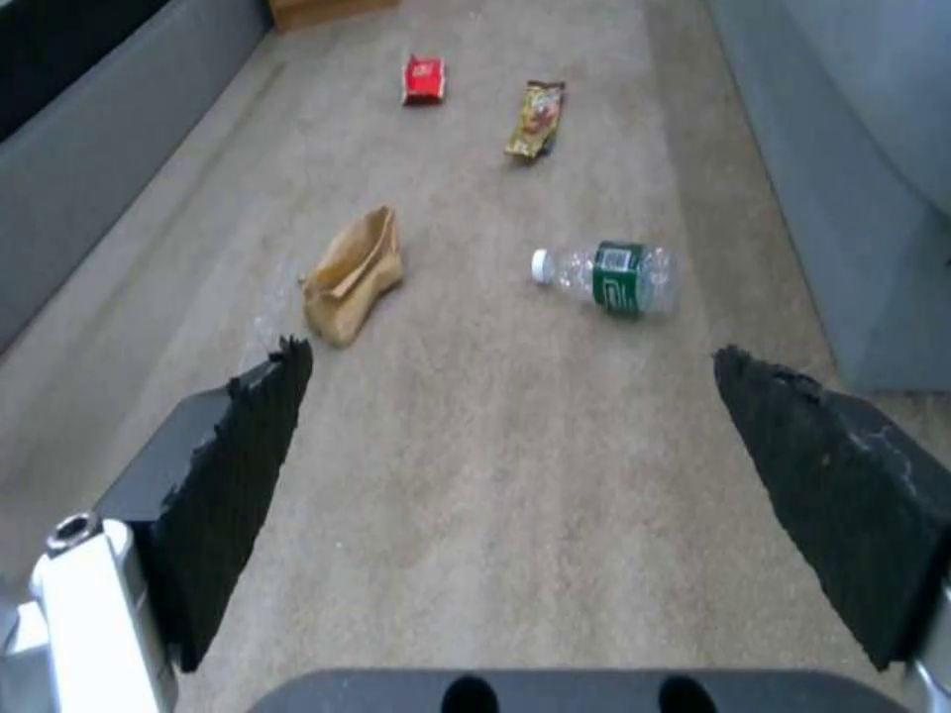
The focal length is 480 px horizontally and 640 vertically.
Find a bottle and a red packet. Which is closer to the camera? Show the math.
Bottle: at (629, 278), depth ~ 54.6 cm
Red packet: at (424, 72), depth ~ 104.5 cm
Depths: 54.6 < 104.5
Answer: bottle
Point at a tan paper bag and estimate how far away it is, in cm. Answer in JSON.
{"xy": [362, 265], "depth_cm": 67.8}
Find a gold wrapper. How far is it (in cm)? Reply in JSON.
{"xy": [533, 137], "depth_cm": 84.2}
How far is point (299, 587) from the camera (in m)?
0.488
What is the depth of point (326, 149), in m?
1.011
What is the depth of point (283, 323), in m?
0.723
